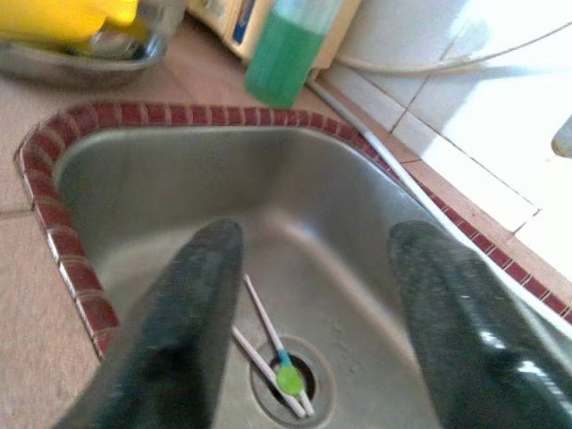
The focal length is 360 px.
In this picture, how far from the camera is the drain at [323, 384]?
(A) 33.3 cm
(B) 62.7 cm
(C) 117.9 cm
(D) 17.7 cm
A
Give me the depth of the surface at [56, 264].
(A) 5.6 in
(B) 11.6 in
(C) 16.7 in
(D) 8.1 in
A
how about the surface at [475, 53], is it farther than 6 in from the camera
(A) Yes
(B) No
A
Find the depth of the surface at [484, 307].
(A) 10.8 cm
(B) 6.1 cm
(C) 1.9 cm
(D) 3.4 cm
B
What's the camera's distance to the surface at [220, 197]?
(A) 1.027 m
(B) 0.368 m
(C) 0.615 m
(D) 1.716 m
B
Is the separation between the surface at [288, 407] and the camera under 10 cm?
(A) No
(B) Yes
A
